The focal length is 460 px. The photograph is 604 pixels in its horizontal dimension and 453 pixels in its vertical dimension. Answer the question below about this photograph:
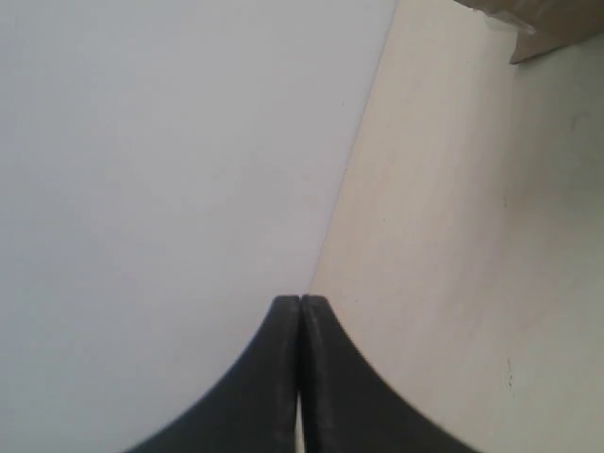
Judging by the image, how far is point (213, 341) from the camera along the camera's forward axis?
78.2cm

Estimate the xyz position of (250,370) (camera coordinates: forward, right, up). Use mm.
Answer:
(80, -9, -28)

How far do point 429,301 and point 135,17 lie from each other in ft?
1.51

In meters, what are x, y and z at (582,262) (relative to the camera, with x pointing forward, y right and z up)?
(0.272, 0.164, -0.033)

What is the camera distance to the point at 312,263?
764mm

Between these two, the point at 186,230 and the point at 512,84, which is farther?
the point at 186,230

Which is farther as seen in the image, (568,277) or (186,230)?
(186,230)

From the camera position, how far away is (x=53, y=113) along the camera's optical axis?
57.8 centimetres

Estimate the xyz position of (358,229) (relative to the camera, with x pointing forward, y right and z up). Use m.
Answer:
(0.619, 0.077, -0.032)

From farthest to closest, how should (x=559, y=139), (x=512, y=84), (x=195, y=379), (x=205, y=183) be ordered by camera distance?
1. (x=195, y=379)
2. (x=205, y=183)
3. (x=512, y=84)
4. (x=559, y=139)

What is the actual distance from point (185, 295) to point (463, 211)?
0.49m

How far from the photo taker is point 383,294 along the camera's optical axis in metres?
0.52

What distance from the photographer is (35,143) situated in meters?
0.59

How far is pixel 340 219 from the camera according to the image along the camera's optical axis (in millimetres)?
697

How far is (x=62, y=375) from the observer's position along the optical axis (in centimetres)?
74.1

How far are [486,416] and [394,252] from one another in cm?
20.4

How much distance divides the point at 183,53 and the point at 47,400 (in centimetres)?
59.3

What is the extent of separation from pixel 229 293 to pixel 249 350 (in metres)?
0.68

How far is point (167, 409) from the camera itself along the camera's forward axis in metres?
0.81

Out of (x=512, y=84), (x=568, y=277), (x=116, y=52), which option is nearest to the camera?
(x=568, y=277)

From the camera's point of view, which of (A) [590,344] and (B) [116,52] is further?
(B) [116,52]

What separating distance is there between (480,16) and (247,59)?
29.6 centimetres

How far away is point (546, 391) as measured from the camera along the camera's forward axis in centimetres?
28.2
